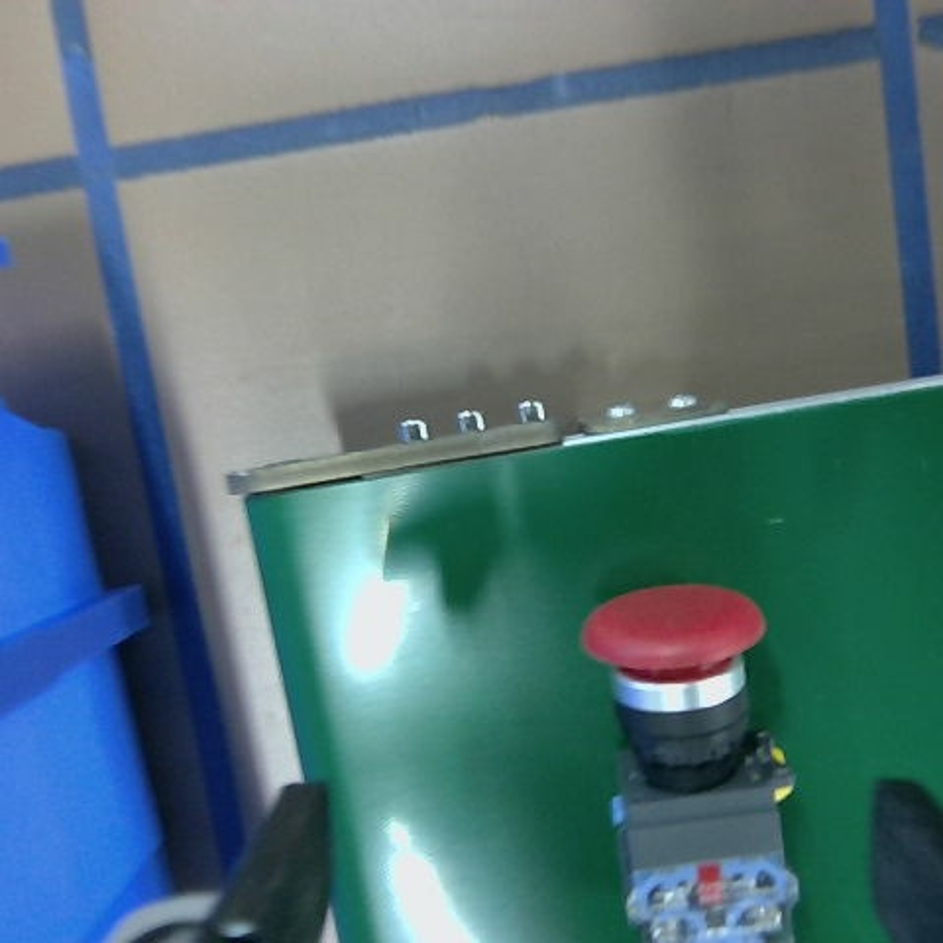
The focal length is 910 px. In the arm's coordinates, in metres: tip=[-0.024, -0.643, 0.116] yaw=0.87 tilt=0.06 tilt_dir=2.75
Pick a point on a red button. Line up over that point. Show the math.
Red button: pixel (663, 633)
Spot straight below the gripper: (597, 695)
Error right in the image ~ 0.015 m
Error up in the image ~ 0.018 m
Image right, in the arm's axes = (cos(yaw), sin(yaw)) = (cos(0.87), sin(0.87)) = (0.645, 0.764)
Image up, in the arm's axes = (-sin(yaw), cos(yaw)) = (-0.764, 0.645)
Move = error right * image right + error up * image up = 0.015 * (0.645, 0.764) + 0.018 * (-0.764, 0.645) = (-0.004, 0.023) m
Target = tip + move = (-0.024, -0.643) + (-0.004, 0.023) = (-0.028, -0.620) m
Length of the move = sqrt((-0.004)**2 + 0.023**2) = 0.023 m
Lined up before the move (within 0.02 m)? 0.023 >= 0.02, so no
